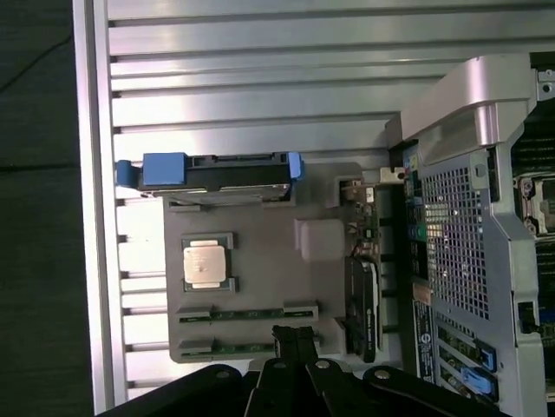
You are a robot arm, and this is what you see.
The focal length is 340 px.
Can you tell how far the point at (191, 179) is from the camera?
Answer:
8.7 inches
Tell me if the point at (140, 225) is nearer to the camera than 19 inches.
Answer:
yes
Need depth of the long green ram stick seen at (231, 349) from the camera.
Answer:
14.0 inches
The point at (52, 336) closer than 100 inches to the lens?
Answer:
yes
I'd like the distance from the camera to the open grey metal computer case seen at (460, 217).
Answer:
10.5 inches
The open grey metal computer case seen at (460, 217) to the long green ram stick seen at (231, 349), how far?
Answer:
9.9 inches
